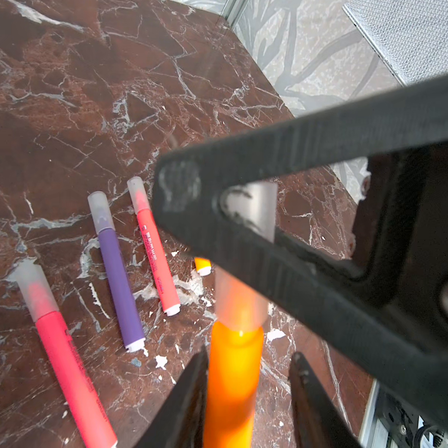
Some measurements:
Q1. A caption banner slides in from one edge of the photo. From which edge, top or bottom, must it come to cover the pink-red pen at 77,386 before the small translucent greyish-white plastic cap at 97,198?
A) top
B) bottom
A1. B

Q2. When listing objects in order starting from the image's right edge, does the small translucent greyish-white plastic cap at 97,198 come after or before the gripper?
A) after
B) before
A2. A

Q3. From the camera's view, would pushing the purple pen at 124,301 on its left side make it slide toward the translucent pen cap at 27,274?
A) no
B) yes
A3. A

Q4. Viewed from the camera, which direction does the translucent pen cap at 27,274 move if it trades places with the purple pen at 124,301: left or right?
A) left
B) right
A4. B

